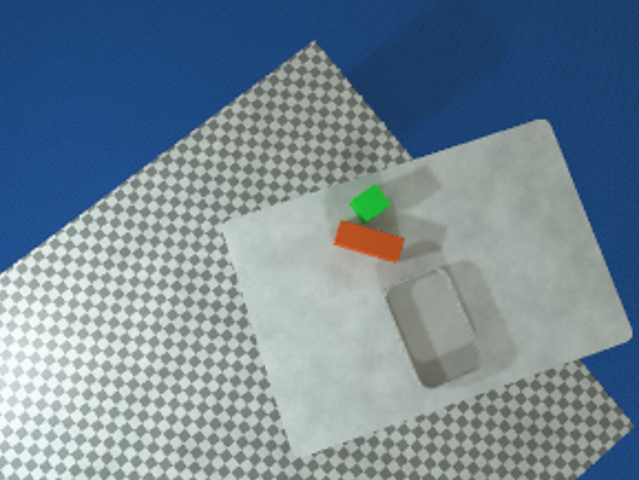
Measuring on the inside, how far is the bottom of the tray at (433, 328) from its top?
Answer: 0.9 inches
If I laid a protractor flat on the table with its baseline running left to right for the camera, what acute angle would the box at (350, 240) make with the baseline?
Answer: 16°
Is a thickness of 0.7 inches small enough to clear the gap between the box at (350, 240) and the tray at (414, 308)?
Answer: Yes
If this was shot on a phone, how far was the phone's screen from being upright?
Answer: 84°
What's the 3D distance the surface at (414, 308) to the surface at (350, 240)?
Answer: 6.2 inches
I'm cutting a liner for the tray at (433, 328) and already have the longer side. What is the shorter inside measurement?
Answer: 4.2 inches
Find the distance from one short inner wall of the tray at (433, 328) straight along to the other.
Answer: 6.7 inches
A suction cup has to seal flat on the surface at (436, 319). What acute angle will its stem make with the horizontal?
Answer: 90°
